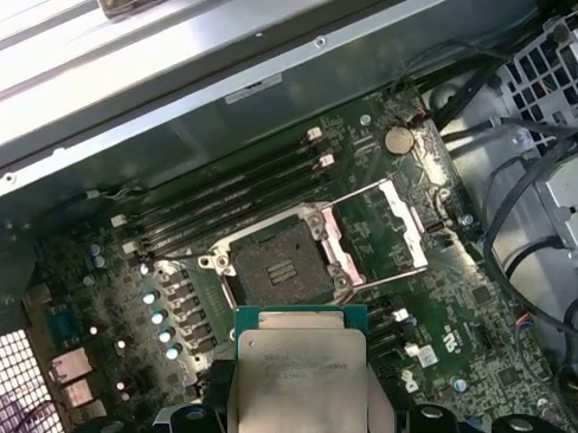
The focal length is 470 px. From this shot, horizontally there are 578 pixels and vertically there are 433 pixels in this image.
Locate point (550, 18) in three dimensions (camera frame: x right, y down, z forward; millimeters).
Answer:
(161, -122, 287)

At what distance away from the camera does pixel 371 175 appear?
0.336 metres

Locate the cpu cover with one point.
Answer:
(396, 223)

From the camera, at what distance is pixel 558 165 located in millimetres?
259

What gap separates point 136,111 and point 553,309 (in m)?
0.320

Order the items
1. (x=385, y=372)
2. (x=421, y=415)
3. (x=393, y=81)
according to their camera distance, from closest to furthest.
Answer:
(x=421, y=415)
(x=385, y=372)
(x=393, y=81)

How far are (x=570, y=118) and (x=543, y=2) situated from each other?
0.245ft

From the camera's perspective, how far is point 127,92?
7.32 inches

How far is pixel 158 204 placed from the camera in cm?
33.3

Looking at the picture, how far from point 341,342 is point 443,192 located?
20.9 centimetres

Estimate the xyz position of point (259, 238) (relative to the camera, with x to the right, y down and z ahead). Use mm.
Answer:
(-21, 15, 332)

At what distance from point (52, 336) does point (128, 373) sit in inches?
2.25

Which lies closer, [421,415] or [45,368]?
[421,415]

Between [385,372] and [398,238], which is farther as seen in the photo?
[398,238]

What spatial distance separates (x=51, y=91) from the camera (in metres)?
0.364

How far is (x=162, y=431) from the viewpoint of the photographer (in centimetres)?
11.0

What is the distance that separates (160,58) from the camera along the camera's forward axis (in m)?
0.364

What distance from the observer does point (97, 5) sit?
1.202ft
